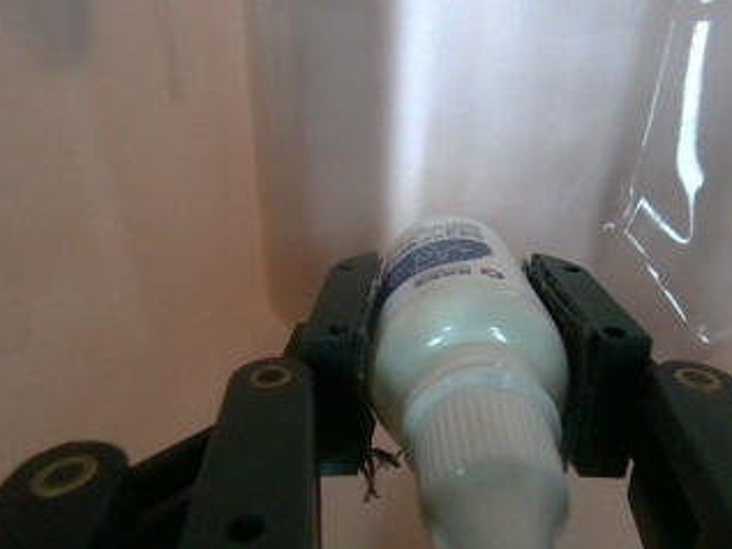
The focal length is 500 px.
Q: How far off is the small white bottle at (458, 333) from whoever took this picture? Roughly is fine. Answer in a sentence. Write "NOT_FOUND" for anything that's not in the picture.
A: Measured from the camera, the small white bottle at (458, 333) is 74 millimeters away.
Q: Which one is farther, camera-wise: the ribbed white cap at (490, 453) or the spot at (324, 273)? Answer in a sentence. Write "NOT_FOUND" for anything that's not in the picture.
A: For the ribbed white cap at (490, 453) versus the spot at (324, 273), the deeper object is the spot at (324, 273).
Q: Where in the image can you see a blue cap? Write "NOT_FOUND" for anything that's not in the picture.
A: NOT_FOUND
